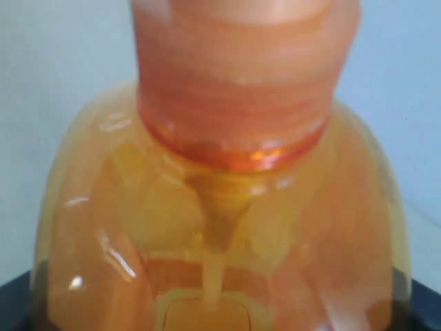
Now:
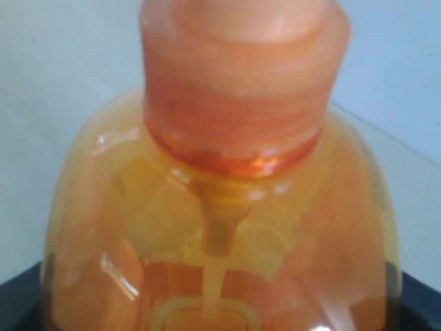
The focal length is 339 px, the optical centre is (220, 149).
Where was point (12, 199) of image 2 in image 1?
[23, 191]
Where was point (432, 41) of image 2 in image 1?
[417, 94]
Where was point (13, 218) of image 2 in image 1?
[22, 209]
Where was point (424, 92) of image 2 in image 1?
[407, 138]
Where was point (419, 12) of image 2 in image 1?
[407, 68]
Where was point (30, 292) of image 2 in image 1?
on the gripper
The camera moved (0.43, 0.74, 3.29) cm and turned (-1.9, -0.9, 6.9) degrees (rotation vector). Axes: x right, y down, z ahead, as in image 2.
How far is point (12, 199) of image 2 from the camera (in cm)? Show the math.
Same point in image 1: (23, 191)
Lens distortion: small
Without the rotation = (23, 191) rotated by (1.9, 0.9, -6.9) degrees = (37, 202)
Parallax in x = 37 - 12 = 25 px
Pixels from centre = 37 - 220 = -183 px
Depth = (focal length · move right - pixels from centre · move ahead) / parallax = (339 · 0.43 - (-183) · 3.29) / 25 = (145.77 - (-602.07)) / 25 = 747.84 / 25 = 29.9 cm
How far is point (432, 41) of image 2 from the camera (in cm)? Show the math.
Same point in image 1: (417, 94)
Lens distortion: small
Without the rotation = (417, 94) rotated by (1.9, 0.9, -6.9) degrees = (417, 58)
Parallax in y = 58 - 41 = 17 px
Pixels from centre = 58 - 149 = -91 px
Depth = (focal length · move down - pixels from centre · move ahead) / parallax = (339 · 0.74 - (-91) · 3.29) / 17 = (250.86 - (-299.39)) / 17 = 550.25 / 17 = 32.4 cm
